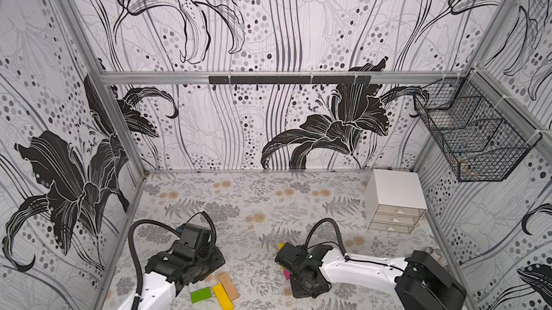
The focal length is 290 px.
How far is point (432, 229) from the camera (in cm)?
107.1
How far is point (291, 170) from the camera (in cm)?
127.1
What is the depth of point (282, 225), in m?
1.064
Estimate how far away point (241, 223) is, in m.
1.069
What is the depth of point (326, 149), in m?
1.205
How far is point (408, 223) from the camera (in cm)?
98.6
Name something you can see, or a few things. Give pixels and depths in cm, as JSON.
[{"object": "yellow block", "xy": [227, 305], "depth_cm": 86.7}, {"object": "green block", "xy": [197, 296], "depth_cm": 89.9}, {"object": "white drawer box", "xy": [398, 204], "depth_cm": 92.6}, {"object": "natural wood block", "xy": [225, 279], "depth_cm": 91.7}]
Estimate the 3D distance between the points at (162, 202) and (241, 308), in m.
0.528
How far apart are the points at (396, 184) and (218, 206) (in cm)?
64.9
